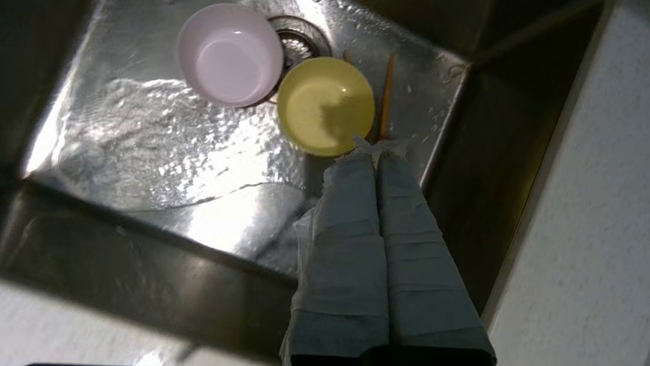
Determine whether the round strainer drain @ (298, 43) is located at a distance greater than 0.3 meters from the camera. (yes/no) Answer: yes
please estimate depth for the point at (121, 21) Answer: 0.470 meters
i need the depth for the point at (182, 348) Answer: 0.272 meters
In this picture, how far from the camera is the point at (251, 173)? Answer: 0.493 meters
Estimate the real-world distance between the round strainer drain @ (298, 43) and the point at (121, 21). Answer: 0.220 meters
